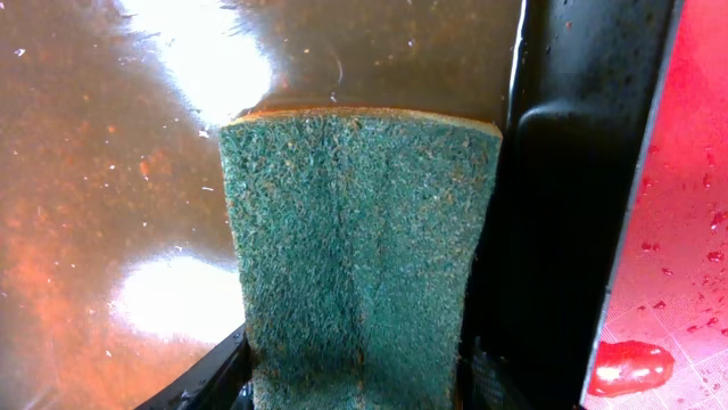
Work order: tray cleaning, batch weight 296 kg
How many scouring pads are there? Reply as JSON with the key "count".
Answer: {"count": 1}
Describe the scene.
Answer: A gripper holds a green scouring pad against a dark, wet tray or pan with brownish-orange residue and bright reflections. The tray's black rim runs down the right side. Beyond it is a red surface with water droplets and a small, shiny red object.
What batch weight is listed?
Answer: The listed batch weight is 296 kg.
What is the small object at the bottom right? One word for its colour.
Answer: Red
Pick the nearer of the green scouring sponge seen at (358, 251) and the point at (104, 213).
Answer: green scouring sponge seen at (358, 251)
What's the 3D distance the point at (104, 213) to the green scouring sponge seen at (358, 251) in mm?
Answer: 81
